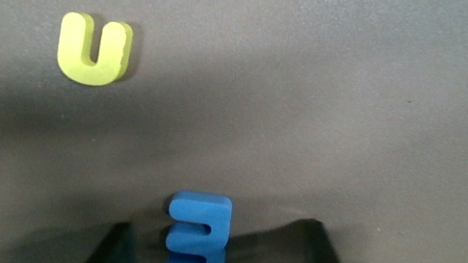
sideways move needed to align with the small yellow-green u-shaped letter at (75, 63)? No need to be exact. 5 cm left.
